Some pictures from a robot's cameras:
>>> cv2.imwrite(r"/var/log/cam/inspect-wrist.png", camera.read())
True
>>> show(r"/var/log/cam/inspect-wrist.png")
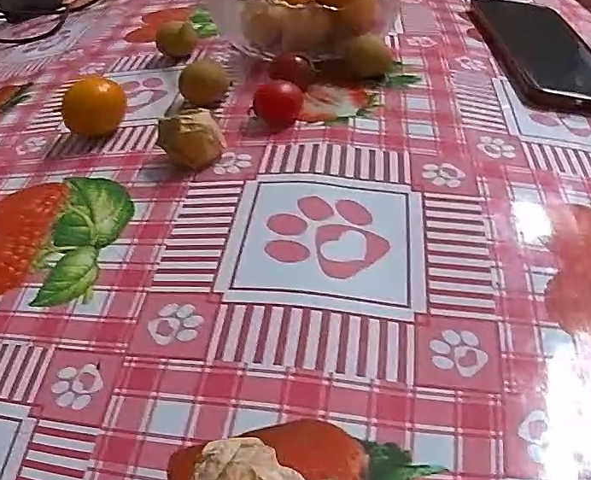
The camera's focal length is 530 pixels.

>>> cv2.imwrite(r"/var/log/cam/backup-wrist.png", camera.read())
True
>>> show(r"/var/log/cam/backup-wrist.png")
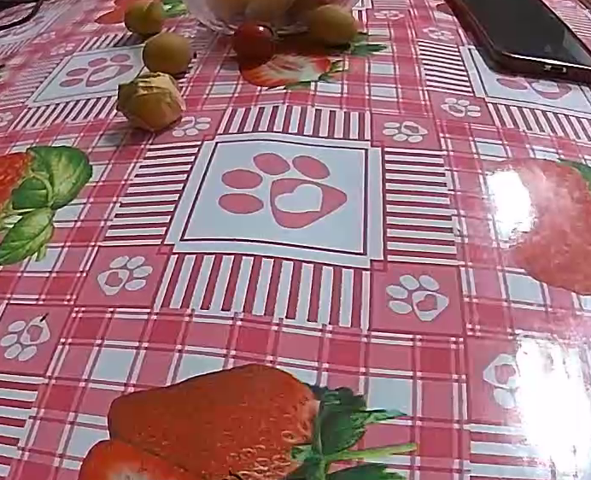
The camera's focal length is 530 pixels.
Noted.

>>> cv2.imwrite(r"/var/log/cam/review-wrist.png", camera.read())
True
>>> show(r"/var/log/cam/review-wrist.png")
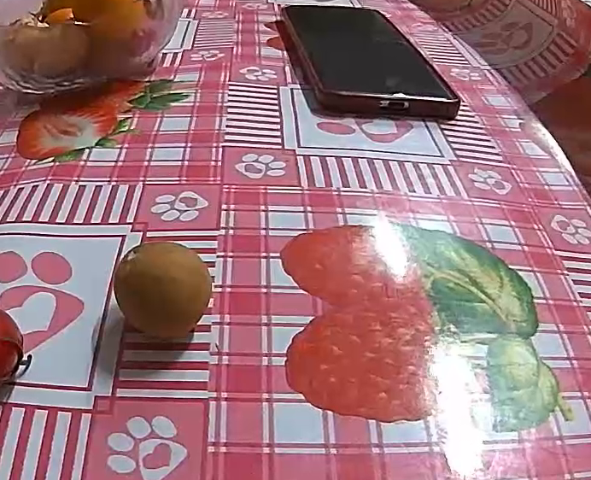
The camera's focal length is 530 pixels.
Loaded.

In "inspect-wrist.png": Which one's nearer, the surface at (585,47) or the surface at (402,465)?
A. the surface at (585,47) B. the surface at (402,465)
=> B.
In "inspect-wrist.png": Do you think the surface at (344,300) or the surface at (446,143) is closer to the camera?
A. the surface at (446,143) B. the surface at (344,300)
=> B.
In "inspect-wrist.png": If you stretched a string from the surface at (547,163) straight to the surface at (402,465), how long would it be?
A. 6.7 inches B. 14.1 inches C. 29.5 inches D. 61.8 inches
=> A.
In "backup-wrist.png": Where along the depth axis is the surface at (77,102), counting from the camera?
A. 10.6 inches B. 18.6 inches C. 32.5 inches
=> A.
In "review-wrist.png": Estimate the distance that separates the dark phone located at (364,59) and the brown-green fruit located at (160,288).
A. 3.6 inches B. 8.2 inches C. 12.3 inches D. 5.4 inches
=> B.
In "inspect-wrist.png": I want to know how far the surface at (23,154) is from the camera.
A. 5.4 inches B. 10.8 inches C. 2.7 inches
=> B.
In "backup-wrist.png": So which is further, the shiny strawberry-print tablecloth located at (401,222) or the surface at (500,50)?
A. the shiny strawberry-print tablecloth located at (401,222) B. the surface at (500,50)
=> B.
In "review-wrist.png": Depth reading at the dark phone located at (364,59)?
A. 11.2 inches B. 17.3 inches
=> A.
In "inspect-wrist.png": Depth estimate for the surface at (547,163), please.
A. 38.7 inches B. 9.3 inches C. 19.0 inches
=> B.
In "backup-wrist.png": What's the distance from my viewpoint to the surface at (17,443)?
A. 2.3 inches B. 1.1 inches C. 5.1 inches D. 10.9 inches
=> C.
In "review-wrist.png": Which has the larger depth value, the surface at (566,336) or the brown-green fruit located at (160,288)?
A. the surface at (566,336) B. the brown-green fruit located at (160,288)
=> A.
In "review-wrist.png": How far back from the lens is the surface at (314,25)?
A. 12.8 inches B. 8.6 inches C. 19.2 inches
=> A.
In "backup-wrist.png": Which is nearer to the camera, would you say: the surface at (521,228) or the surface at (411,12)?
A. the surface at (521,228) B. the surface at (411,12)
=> A.
